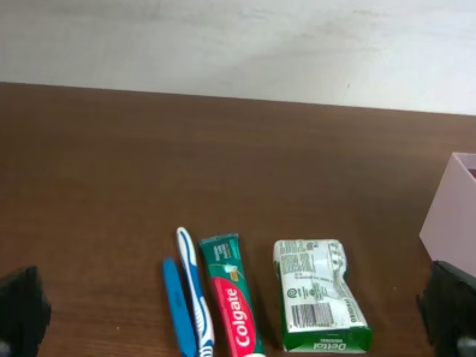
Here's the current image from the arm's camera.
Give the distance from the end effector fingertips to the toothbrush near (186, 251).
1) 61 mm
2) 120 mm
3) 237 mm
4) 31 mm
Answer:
3
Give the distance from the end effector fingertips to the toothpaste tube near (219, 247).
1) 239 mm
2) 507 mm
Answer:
1
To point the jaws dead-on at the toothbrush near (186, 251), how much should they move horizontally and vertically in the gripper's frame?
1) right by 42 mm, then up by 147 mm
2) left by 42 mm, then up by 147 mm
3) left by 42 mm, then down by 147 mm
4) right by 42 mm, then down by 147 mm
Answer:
3
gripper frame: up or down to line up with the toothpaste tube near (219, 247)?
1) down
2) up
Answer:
1
